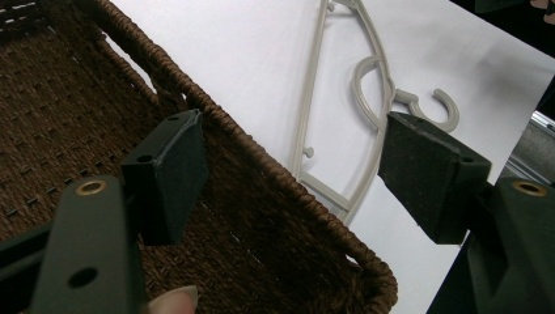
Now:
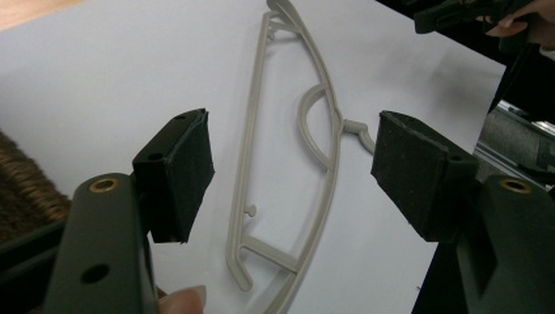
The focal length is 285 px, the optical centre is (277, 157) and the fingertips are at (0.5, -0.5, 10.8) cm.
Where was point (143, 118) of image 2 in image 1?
[210, 65]
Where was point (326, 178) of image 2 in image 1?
[376, 137]
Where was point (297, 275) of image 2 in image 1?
[349, 213]
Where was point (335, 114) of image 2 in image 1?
[388, 83]
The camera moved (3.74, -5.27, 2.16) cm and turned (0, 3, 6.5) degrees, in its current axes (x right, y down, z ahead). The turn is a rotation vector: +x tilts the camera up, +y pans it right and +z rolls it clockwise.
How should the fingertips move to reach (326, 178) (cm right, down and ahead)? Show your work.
Same point in image 1: (376, 137)
Lens distortion: small
Corrected for the turn = (376, 137) rotated by (0, -3, -6.5) degrees = (357, 127)
Shift in y = 127 − 178 = -51 px
Pixels from centre = 127 − 157 = -30 px
Depth = (focal length × move down − pixels from centre × move ahead) ÷ shift = (285 × (-5.27) − (-30) × 2.16) ÷ (-51) = (-1501.95 − (-64.8)) ÷ (-51) = -1437.15 ÷ (-51) = 28.2 cm
Right of the camera = (x − centre x) × depth ÷ focal length = (326 − 277) × 28.2 ÷ 285 = 4.8 cm
Down from the camera = (y − centre y) × depth ÷ focal length = (178 − 157) × 28.2 ÷ 285 = 2.1 cm
From the fingertips = (right, down, depth) − fingertips = (4.8, 2.1, 28.2) − (0.5, -0.5, 10.8) = (4.3, 2.6, 17.4) cm
Is that point where the fingertips would close? no
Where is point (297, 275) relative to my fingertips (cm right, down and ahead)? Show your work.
Same point in image 1: (349, 213)
Lens distortion: small
Corrected for the turn = (349, 213) rotated by (0, -3, -6.5) degrees = (339, 205)
Shift in y = 205 − 275 = -70 px
Pixels from centre = 205 − 157 = 48 px
Depth = (focal length × move down − pixels from centre × move ahead) ÷ shift = (285 × (-5.27) − 48 × 2.16) ÷ (-70) = (-1501.95 − 103.68) ÷ (-70) = -1605.63 ÷ (-70) = 22.9 cm
Right of the camera = (x − centre x) × depth ÷ focal length = (297 − 277) × 22.9 ÷ 285 = 1.6 cm
Down from the camera = (y − centre y) × depth ÷ focal length = (275 − 157) × 22.9 ÷ 285 = 9.5 cm
From the fingertips = (right, down, depth) − fingertips = (1.6, 9.5, 22.9) − (0.5, -0.5, 10.8) = (1.1, 10.0, 12.1) cm
Is that point where the fingertips would close? no
